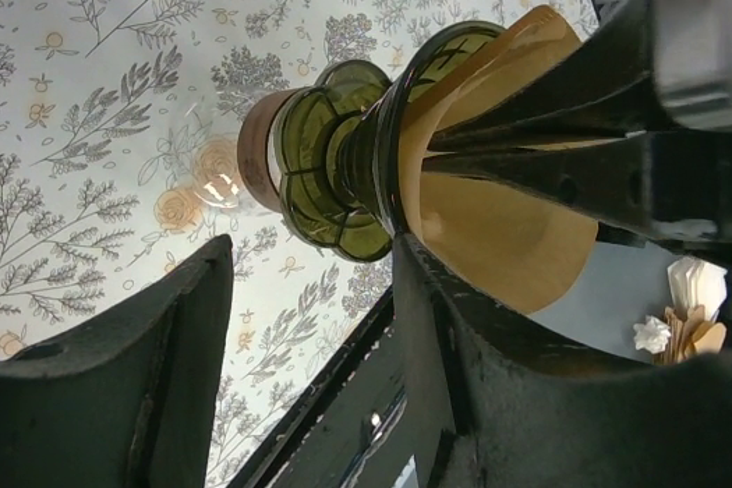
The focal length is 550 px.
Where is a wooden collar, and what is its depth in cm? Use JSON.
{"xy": [261, 141], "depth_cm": 25.8}
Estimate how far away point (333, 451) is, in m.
0.437
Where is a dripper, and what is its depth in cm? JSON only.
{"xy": [345, 176], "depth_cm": 23.9}
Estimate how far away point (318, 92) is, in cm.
25.0
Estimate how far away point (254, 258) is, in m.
0.390
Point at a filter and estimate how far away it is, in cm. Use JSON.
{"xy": [512, 218], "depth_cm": 23.1}
